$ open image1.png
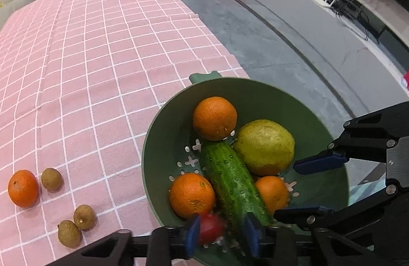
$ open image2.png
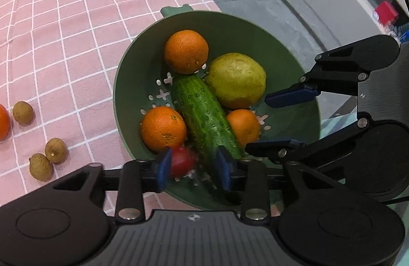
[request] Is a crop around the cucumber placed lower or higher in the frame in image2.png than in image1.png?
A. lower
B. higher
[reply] B
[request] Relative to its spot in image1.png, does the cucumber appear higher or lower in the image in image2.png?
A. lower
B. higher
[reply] B
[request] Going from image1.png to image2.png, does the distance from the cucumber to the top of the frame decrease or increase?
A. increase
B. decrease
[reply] B
